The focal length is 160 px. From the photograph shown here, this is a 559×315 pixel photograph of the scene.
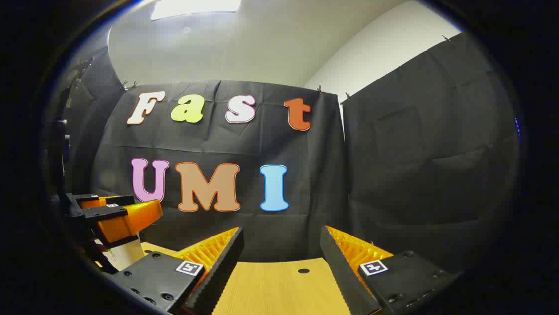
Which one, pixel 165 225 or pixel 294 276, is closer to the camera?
pixel 294 276

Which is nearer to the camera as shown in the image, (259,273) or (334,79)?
(259,273)

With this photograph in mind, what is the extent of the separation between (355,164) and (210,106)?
105.4 cm

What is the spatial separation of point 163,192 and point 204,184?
11.44 inches

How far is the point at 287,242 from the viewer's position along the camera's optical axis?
811 mm

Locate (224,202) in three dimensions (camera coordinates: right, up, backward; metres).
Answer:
(-0.297, -0.271, -0.820)

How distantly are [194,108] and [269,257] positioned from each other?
1.185 metres

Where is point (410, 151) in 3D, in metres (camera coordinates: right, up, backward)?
(0.633, 0.047, -0.604)

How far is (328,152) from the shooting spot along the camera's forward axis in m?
1.028

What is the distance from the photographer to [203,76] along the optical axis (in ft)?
6.614

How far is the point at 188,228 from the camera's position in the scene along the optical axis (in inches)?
29.05

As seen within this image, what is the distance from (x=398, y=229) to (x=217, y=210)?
3.141 feet

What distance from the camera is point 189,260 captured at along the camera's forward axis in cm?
7.4

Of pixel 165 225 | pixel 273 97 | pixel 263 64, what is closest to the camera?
pixel 165 225

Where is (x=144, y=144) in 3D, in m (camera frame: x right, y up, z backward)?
(-0.899, 0.123, -0.815)

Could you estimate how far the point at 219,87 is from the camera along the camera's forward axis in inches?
43.16

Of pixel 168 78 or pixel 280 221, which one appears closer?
pixel 280 221

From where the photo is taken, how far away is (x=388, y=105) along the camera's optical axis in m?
0.754

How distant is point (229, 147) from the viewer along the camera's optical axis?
3.021 feet

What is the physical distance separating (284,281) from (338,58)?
228.4 centimetres

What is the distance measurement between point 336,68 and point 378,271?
199.6cm

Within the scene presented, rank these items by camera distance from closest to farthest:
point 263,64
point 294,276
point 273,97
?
point 294,276 < point 273,97 < point 263,64

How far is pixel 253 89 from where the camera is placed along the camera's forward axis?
1115mm
